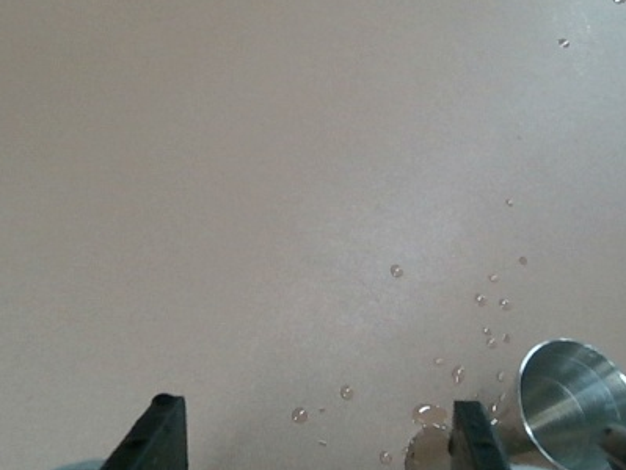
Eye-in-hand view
Q1. Find how much deeper pixel x=284, y=271 is than the jigger at x=575, y=404 in this image.
A1. 11.4 centimetres

Q2. Find how much deeper pixel x=471, y=75 is than pixel x=286, y=348 in this image.
A2. 14.4 centimetres

Q3. Find how much deeper pixel x=206, y=35 is than pixel x=469, y=445 in this image.
A3. 28.2 centimetres

Q4. Need depth of pixel x=532, y=296 from the camera.
A4. 36.5 centimetres

Q5. Can you tell how far pixel x=364, y=362 is from the camera?
A5. 31.9 centimetres

